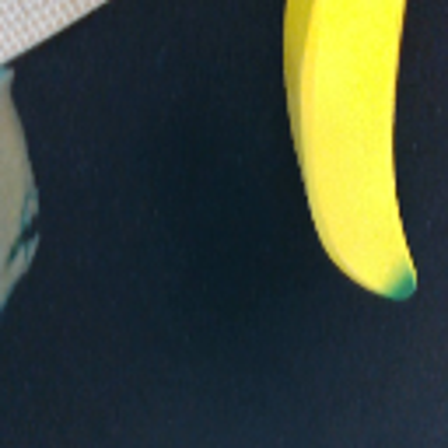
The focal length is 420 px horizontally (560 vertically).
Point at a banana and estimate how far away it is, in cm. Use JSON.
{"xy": [355, 141], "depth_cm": 9.3}
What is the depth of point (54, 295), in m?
0.135
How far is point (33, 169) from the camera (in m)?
0.117
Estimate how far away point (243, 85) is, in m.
0.107
